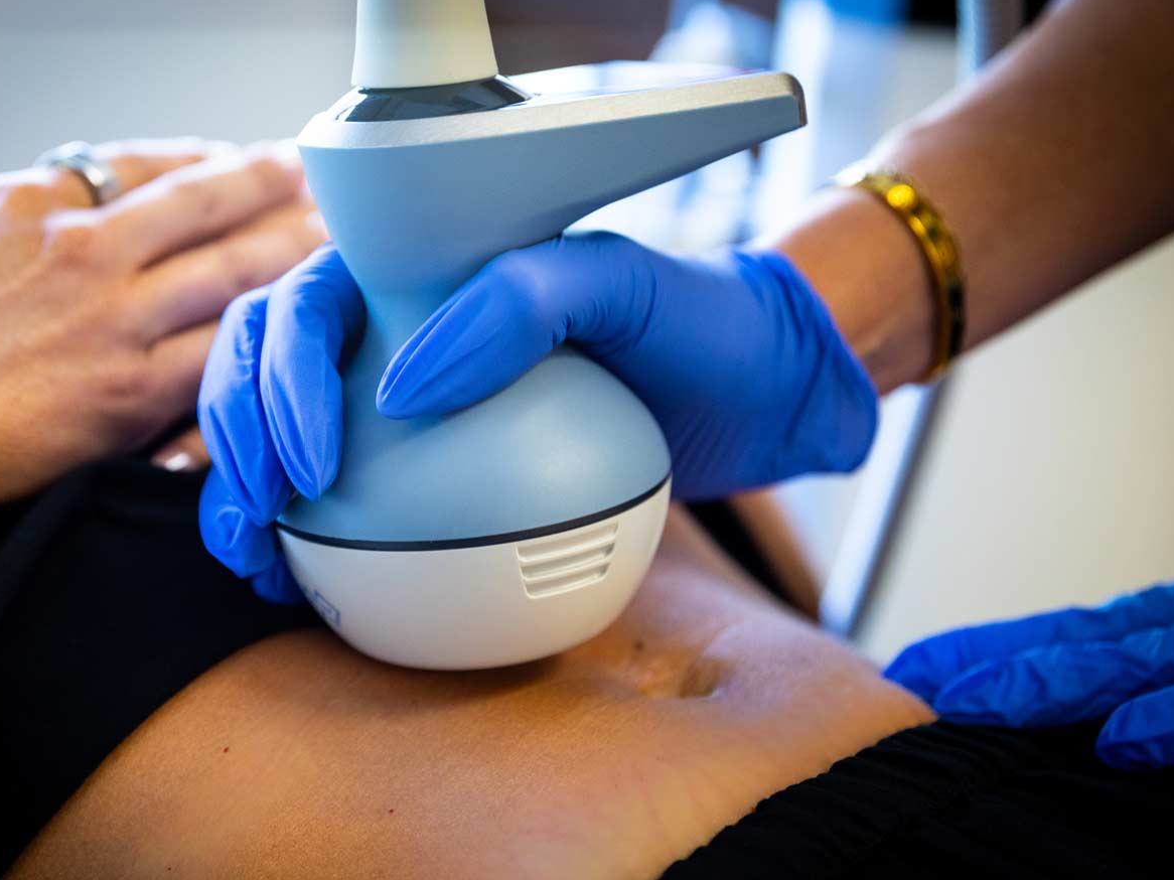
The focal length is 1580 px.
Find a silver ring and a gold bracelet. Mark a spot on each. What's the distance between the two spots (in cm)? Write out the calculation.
Silver ring: at (85, 169), depth ≈ 46.1 cm
Gold bracelet: at (931, 253), depth ≈ 48.5 cm
Offset across the image ≈ 25.4 cm
Depth offset = 48.5 - 46.1 = 2.4 cm
Straight-line distance = √(offset across the image² + depth offset²) = √(25.4² + 2.4²) = 25.5 cm
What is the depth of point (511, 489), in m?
0.34
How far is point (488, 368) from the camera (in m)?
0.34
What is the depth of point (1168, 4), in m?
0.51
